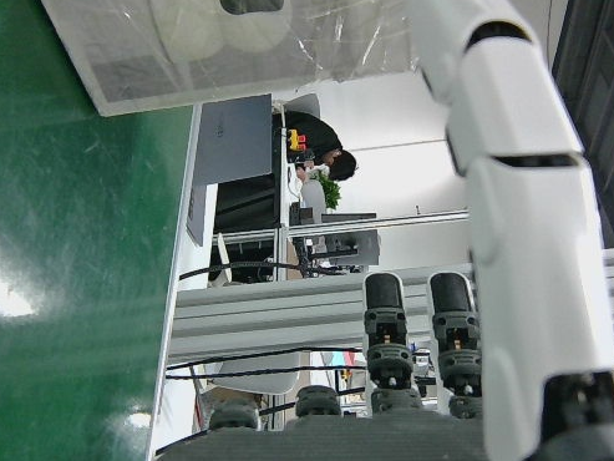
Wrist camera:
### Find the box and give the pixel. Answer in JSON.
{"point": [221, 19]}

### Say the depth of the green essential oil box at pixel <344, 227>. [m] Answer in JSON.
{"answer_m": null}

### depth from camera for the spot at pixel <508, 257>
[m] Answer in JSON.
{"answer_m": 0.092}

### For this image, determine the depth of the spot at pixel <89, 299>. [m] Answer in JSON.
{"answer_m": 0.261}

